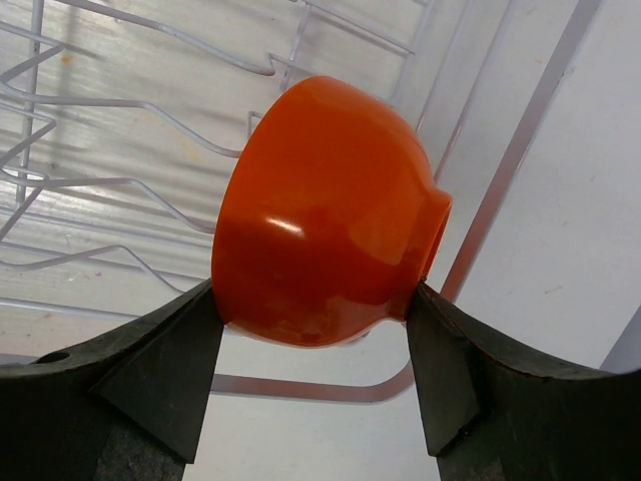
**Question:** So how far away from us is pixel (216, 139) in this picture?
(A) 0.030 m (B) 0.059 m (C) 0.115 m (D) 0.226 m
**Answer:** (D) 0.226 m

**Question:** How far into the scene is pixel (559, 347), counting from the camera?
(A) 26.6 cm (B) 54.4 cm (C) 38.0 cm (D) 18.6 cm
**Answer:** (C) 38.0 cm

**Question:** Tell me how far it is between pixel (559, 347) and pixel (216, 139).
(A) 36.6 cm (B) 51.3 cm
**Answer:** (A) 36.6 cm

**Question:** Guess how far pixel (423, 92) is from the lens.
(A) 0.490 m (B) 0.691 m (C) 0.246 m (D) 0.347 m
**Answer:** (C) 0.246 m

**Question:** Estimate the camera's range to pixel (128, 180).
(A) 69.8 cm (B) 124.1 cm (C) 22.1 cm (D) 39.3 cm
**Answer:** (C) 22.1 cm

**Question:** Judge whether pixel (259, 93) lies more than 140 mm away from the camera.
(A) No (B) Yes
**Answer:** (B) Yes

